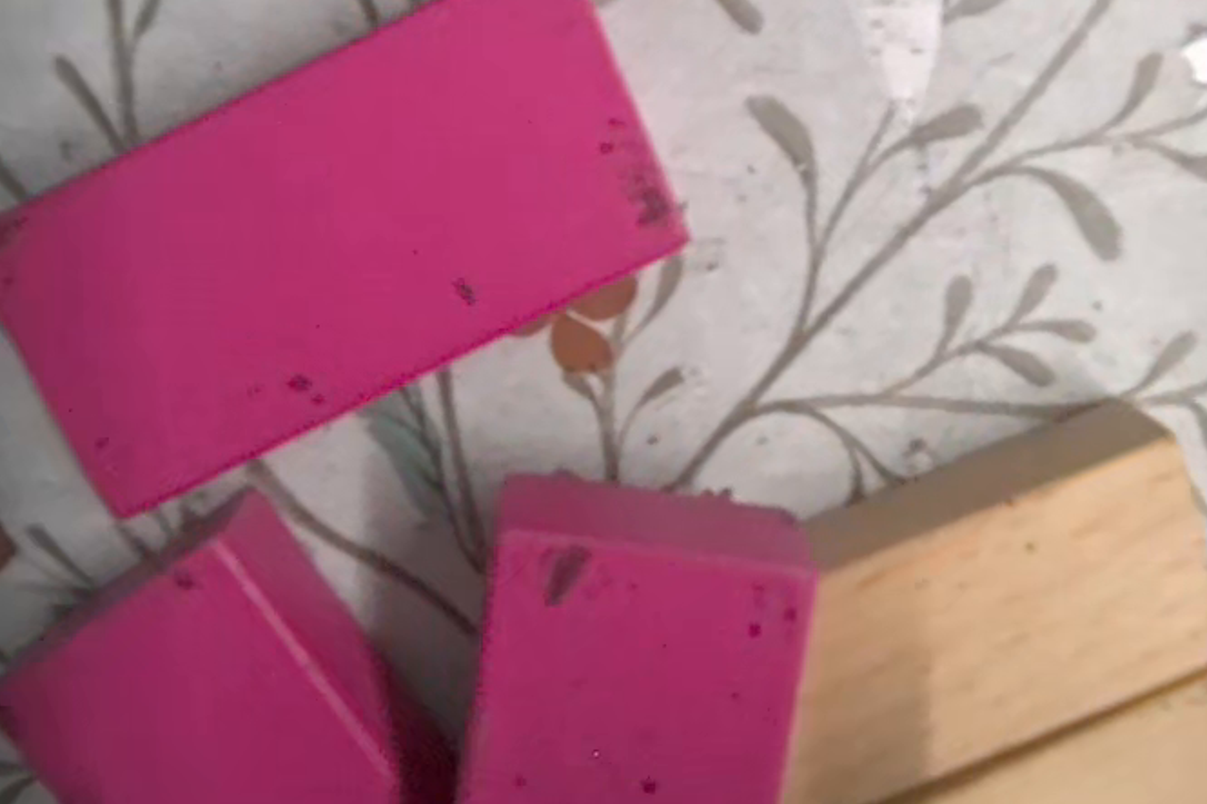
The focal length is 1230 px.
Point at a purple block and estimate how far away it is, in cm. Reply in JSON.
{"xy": [398, 204], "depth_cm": 11.0}
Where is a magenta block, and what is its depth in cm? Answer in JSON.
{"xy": [652, 598], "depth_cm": 10.4}
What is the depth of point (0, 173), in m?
0.120
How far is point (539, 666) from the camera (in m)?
0.104
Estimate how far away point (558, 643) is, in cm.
10.4
